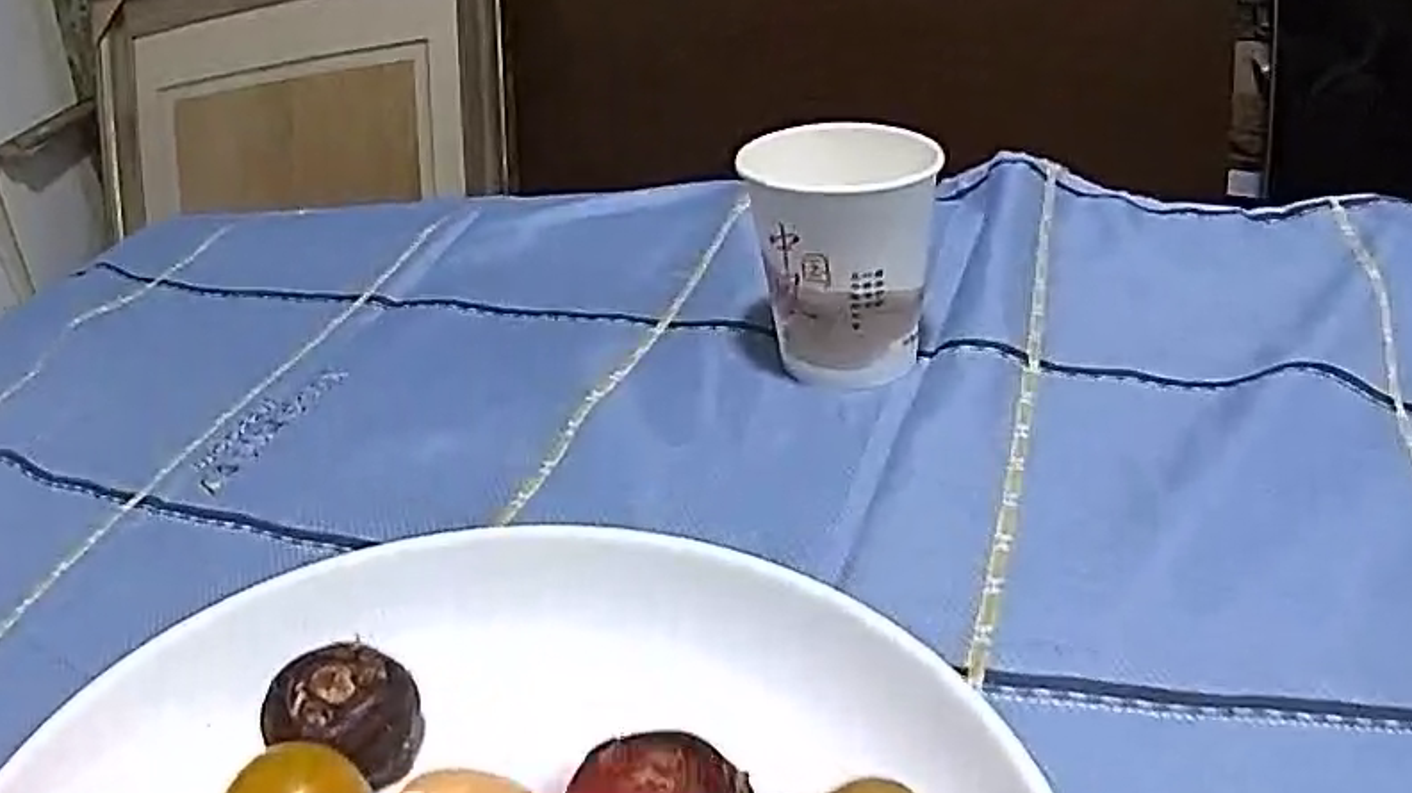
Compared with the dark brown fruit at [352, 701], does the white paper cup have more room between it and the photo's bottom edge? Answer: Yes.
Moving a pointer rightward across the image, is the dark brown fruit at [352, 701] reached after the white paper cup? Answer: No.
If the dark brown fruit at [352, 701] is struck on the side facing toward the white paper cup, which way does it get knocked from the camera's view, left or right? Answer: Left.
